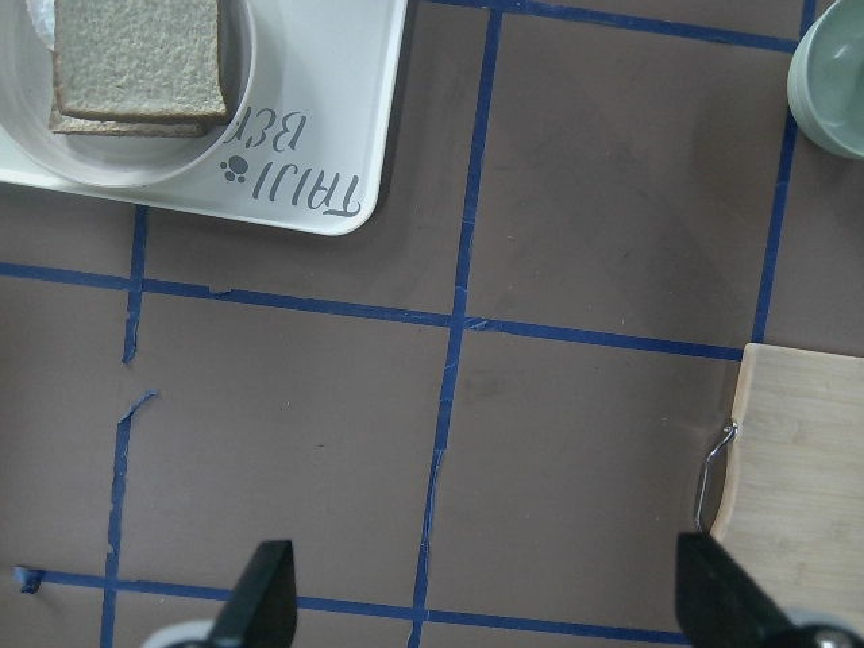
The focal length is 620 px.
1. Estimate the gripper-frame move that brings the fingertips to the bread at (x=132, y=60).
Left 21.4 centimeters, up 21.0 centimeters, forward 27.6 centimeters
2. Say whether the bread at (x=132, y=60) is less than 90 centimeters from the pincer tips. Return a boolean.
True
